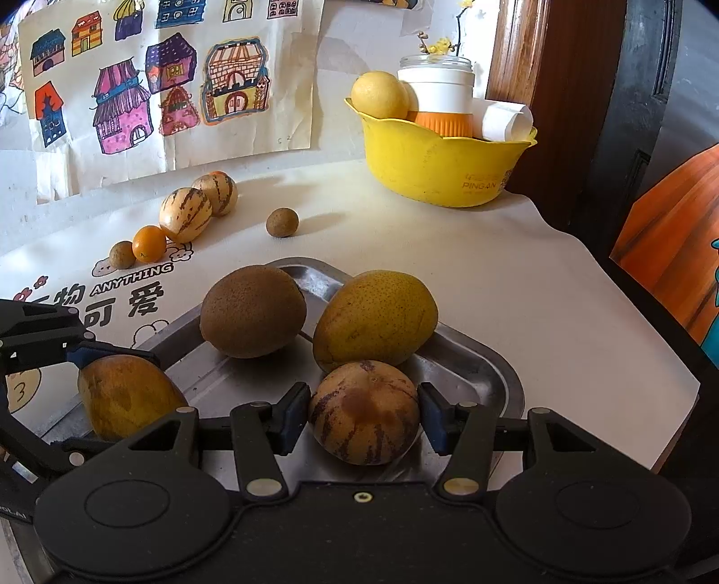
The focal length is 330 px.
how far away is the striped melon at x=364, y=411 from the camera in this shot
approx. 120 millimetres
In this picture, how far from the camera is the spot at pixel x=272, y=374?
approx. 192 millimetres
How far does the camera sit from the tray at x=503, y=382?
approx. 173 millimetres
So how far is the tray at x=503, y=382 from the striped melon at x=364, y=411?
approx. 94 millimetres
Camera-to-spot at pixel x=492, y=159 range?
approx. 280 millimetres
